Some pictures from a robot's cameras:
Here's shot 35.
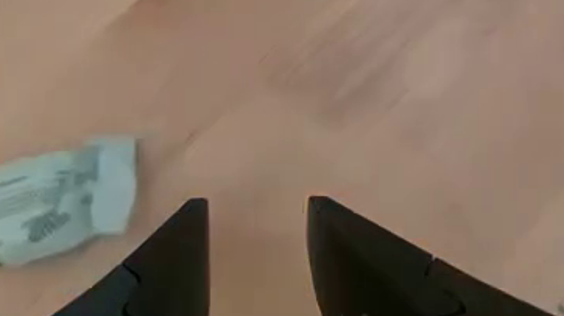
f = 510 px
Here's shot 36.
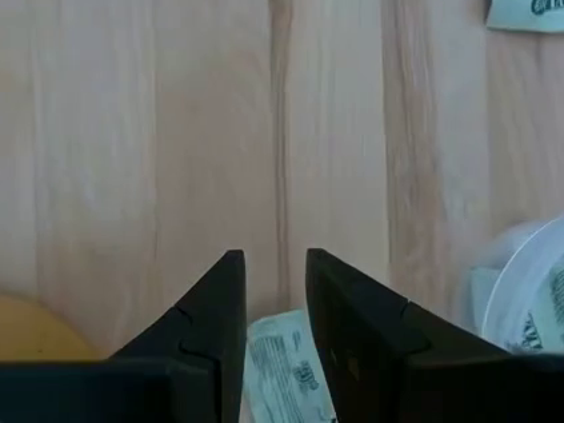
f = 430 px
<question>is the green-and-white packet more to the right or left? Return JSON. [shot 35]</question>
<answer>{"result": "left"}</answer>
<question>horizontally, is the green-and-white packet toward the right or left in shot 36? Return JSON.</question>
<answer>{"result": "right"}</answer>
